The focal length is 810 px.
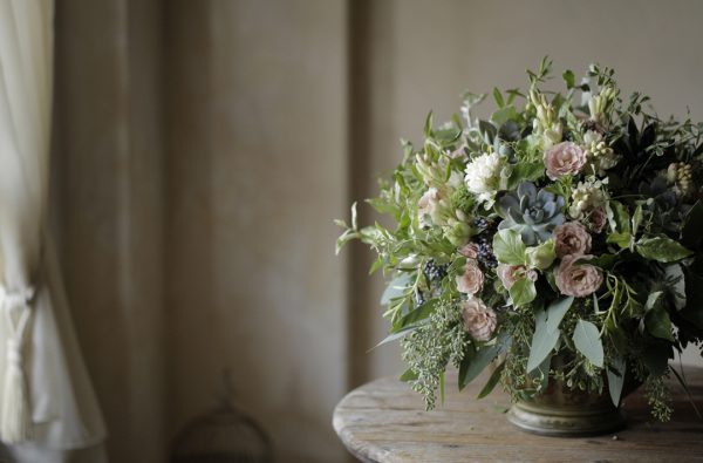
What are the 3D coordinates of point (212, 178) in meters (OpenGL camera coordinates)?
(-0.55, 0.21, -3.25)

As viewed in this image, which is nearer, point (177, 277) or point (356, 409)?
point (356, 409)

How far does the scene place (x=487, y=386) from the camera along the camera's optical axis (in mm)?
1577

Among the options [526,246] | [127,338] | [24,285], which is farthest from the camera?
[127,338]

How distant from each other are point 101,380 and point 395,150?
140cm

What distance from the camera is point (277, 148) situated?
319 centimetres

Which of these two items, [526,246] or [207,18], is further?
[207,18]

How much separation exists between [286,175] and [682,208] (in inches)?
74.2

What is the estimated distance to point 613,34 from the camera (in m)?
2.99

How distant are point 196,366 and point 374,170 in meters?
1.07

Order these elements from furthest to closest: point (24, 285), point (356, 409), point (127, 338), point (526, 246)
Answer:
point (127, 338) → point (24, 285) → point (356, 409) → point (526, 246)

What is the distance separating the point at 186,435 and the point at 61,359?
0.90 m

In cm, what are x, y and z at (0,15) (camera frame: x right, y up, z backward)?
(-97, 59, -224)

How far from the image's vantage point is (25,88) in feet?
7.68

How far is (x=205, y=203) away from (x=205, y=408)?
2.73 feet

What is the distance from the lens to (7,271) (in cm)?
232

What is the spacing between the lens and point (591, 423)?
161cm

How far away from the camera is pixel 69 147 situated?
2.92 metres

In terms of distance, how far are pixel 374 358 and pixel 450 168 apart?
178 centimetres

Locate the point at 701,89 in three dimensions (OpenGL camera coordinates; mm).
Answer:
(1258, 510, -2928)

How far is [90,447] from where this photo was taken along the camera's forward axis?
104 inches

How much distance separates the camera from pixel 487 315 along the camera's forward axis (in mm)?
1507

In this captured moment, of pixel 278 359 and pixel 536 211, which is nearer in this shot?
pixel 536 211
